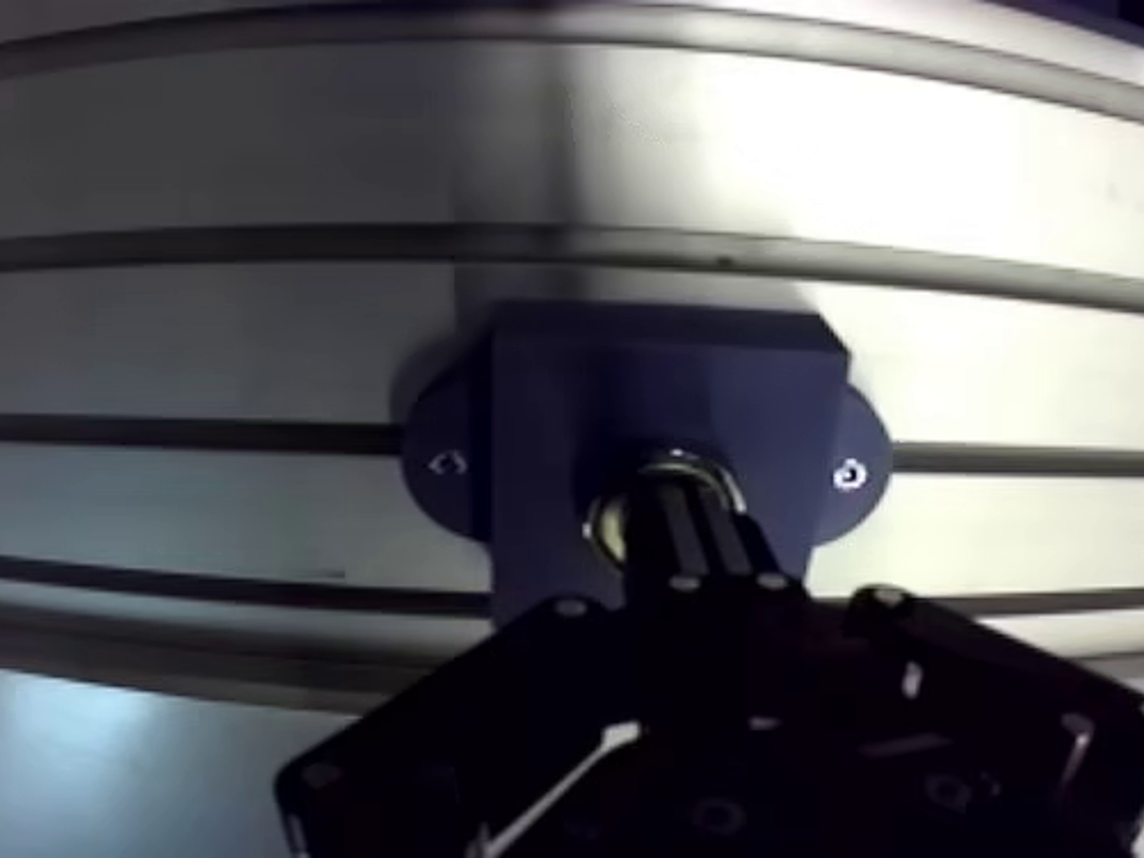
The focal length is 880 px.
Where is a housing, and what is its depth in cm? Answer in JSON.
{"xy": [574, 389], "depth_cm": 17.8}
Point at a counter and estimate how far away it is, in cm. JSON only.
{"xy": [142, 297], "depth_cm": 19.6}
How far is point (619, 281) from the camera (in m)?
0.192
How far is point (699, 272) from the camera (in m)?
0.191
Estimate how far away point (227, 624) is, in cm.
24.4
